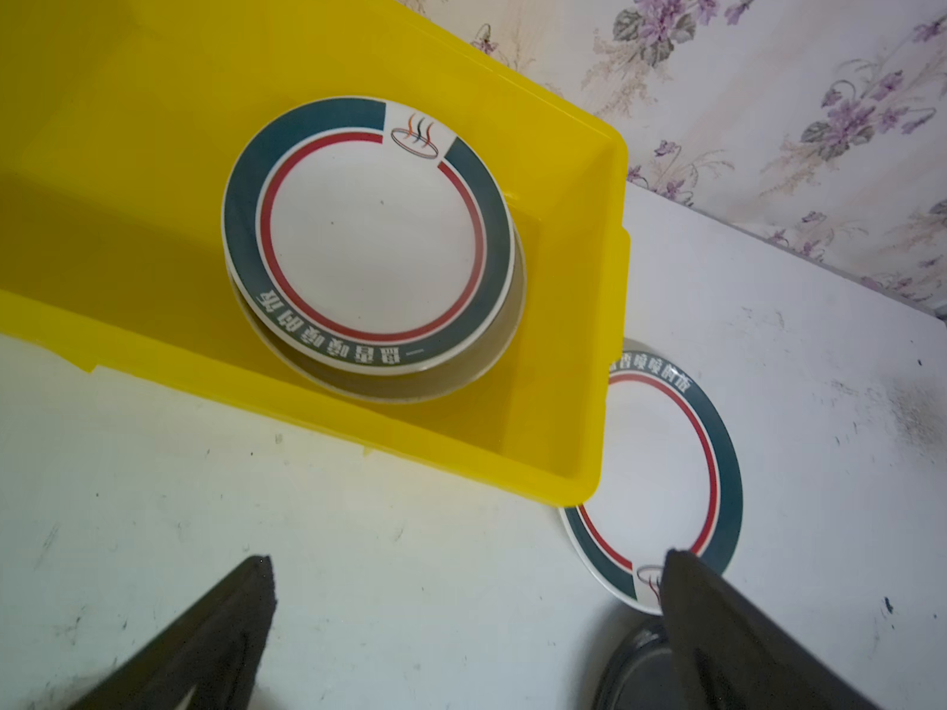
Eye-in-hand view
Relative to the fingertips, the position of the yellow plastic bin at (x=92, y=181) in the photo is higher.
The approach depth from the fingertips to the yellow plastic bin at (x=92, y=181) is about 20 centimeters.
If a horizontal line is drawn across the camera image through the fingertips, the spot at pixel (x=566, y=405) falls above it.
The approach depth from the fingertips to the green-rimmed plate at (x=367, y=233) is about 21 centimeters.
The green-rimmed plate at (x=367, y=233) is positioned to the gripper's left.
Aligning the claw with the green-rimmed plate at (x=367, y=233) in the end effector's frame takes 6 centimeters to the left and 3 centimeters up.
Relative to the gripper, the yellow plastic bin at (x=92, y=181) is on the left.
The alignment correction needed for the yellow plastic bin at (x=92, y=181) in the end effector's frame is 23 centimeters to the left and 6 centimeters up.
